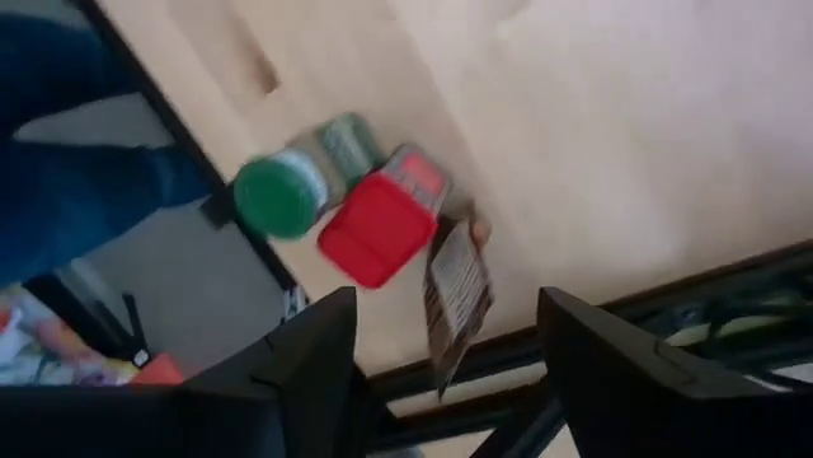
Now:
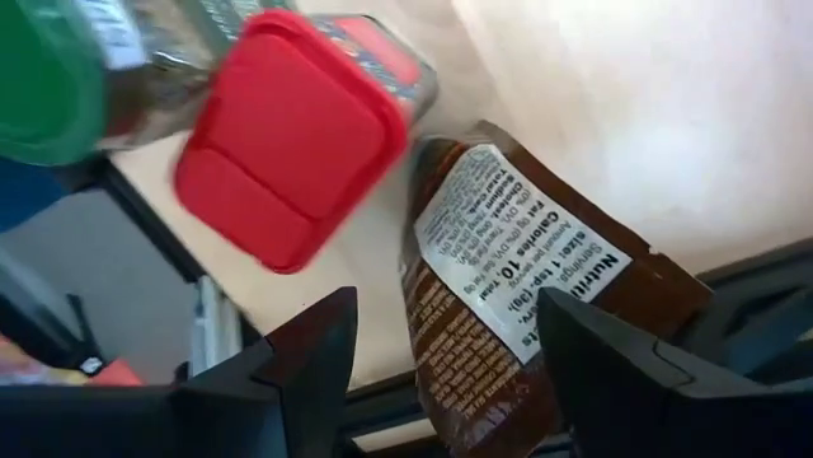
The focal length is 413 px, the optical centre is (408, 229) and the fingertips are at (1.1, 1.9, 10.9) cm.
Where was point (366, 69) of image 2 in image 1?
[417, 198]
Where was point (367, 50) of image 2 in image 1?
[417, 181]
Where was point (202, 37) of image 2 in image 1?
[343, 182]
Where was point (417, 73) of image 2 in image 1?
[441, 184]
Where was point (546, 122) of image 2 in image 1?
[520, 206]
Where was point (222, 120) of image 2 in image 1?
[348, 218]
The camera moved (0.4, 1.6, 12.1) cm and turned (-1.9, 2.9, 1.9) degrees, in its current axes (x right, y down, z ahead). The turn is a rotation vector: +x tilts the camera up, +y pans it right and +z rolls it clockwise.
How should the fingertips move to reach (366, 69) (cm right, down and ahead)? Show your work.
In image 1: (417, 198)
Lens distortion: small
With the camera's turn undone = (417, 198) rotated by (1.9, -2.9, -1.9) degrees = (395, 184)
Parallax in y = 184 − 69 = 115 px
Pixels from centre = 184 − 229 = -45 px
Depth = (focal length × move down − pixels from centre × move ahead) / parallax = (413 × 1.6 − (-45) × 12.1) / 115 = (660.8 − (-544.5)) / 115 = 1205.3 / 115 = 10.5 cm
Right of the camera = (x − centre x) × depth / focal length = (366 − 408) × 10.5 / 413 = -1.1 cm
Down from the camera = (y − centre y) × depth / focal length = (69 − 229) × 10.5 / 413 = -4.1 cm
From the fingertips = (right, down, depth) − fingertips = (-1.1, -4.1, 10.5) − (1.1, 1.9, 10.9) = (-2.2, -6.0, -0.4) cm
If I closed now, would that point be between the fingertips? no
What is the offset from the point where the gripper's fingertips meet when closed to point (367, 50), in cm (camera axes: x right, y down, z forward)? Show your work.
In image 1: (417, 181)
Lens distortion: small
With the camera's turn undone = (417, 181) rotated by (1.9, -2.9, -1.9) degrees = (394, 167)
Parallax in y = 167 − 50 = 117 px
Pixels from centre = 167 − 229 = -62 px
Depth = (focal length × move down − pixels from centre × move ahead) / parallax = (413 × 1.6 − (-62) × 12.1) / 117 = (660.8 − (-750.2)) / 117 = 1411 / 117 = 12.1 cm
Right of the camera = (x − centre x) × depth / focal length = (367 − 408) × 12.1 / 413 = -1.2 cm
Down from the camera = (y − centre y) × depth / focal length = (50 − 229) × 12.1 / 413 = -5.2 cm
From the fingertips = (right, down, depth) − fingertips = (-1.2, -5.2, 12.1) − (1.1, 1.9, 10.9) = (-2.3, -7.1, 1.2) cm
If I closed now, would that point be between the fingertips? no
